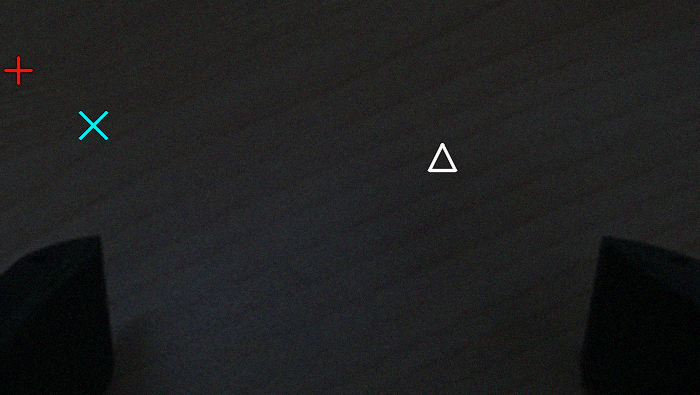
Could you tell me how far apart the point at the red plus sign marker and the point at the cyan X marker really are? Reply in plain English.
The point at the red plus sign marker and the point at the cyan X marker are 2.4 cm apart.
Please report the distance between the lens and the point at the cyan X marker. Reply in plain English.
The distance between the lens and the point at the cyan X marker is 12.3 cm.
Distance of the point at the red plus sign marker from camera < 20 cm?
Yep
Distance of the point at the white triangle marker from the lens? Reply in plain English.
The z-distance from the camera to the point at the white triangle marker is 12.6 cm.
